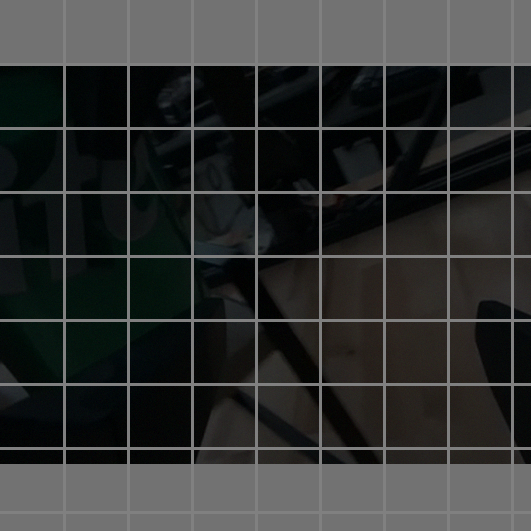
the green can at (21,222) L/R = left
